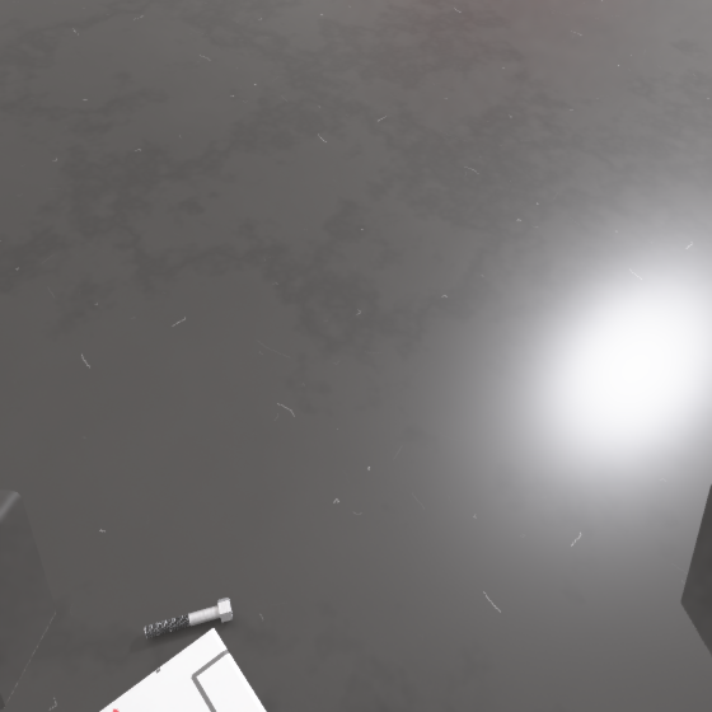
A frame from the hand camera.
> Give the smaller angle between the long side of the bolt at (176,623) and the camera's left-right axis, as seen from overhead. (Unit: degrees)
17
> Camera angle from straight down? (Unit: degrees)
36
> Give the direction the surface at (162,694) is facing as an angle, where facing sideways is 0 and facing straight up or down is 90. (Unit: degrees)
90
